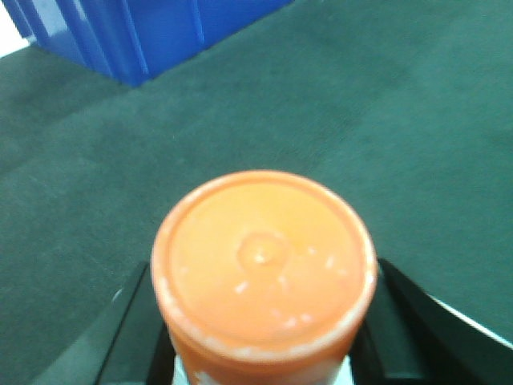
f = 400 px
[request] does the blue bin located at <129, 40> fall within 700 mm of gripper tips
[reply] yep
